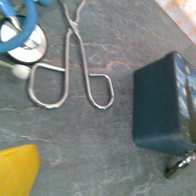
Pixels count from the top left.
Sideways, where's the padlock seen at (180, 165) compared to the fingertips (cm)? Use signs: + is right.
+8.0
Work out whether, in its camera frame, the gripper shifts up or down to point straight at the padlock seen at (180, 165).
down
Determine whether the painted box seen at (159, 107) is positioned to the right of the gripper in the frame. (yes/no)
yes
